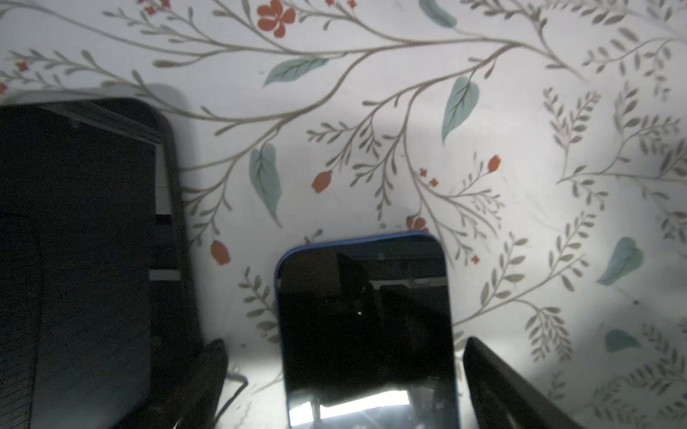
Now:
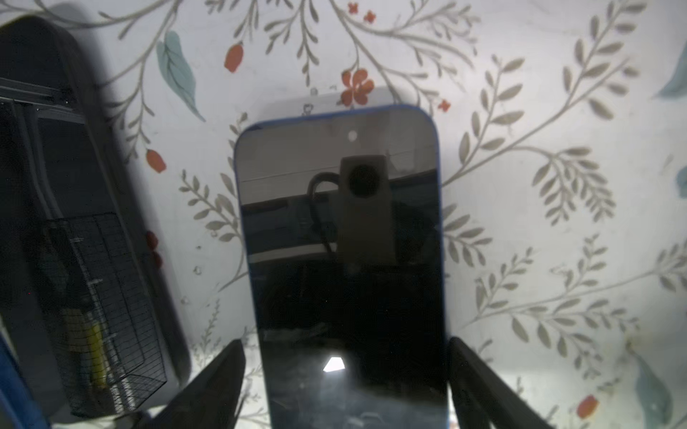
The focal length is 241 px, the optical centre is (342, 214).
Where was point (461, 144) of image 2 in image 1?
[483, 290]
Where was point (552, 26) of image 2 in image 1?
[545, 223]
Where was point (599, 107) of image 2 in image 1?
[567, 282]
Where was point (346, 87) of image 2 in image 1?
[408, 228]
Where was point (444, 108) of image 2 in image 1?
[475, 261]
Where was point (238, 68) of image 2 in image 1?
[323, 191]
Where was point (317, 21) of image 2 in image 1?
[395, 174]
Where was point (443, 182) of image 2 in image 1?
[468, 316]
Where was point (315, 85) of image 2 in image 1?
[384, 221]
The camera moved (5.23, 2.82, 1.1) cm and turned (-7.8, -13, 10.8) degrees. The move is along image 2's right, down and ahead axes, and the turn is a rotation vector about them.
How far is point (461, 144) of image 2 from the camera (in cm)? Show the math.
In image 1: (483, 290)
Lens distortion: small
With the camera's turn undone = (483, 290) rotated by (7.8, 13, -10.8) degrees = (575, 229)
Shift in x = 575 − 461 = 114 px
Pixels from centre = 575 − 342 = 233 px
Depth = (focal length × move right − pixels from centre × move ahead) / shift = (241 × 5.23 − 233 × 1.1) / 114 = (1260.43 − 256.3) / 114 = 1004.13 / 114 = 8.8 cm
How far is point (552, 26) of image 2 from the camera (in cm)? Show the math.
In image 1: (545, 223)
Lens distortion: small, but non-square pixels can throw off triangulation
Depth by eye ≈ 8.2 cm
